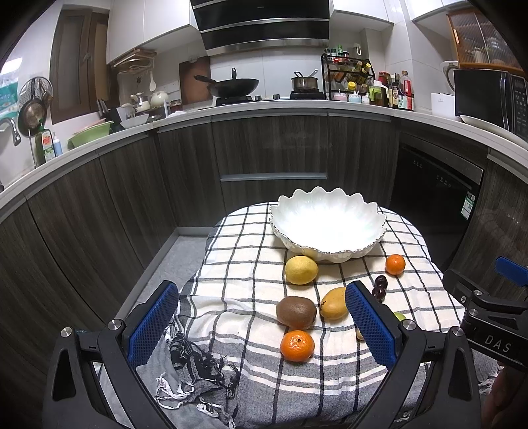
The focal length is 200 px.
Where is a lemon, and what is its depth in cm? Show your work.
Position in the image: (301, 270)
Edges: (284, 270), (318, 270)
Apparent span = 318 - 284 = 34 px
Physical span: about 6.2 cm
Distance = focal length * physical span / apparent span = 200 * 6.2 / 34 = 36.5 cm
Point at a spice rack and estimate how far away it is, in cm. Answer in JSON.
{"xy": [338, 69], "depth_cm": 97.2}
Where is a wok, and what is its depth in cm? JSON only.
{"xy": [235, 87], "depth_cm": 97.6}
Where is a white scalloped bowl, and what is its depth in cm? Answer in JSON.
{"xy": [334, 227], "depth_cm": 51.9}
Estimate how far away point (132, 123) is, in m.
0.905
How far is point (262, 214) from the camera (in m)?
0.615
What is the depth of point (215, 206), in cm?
121.6
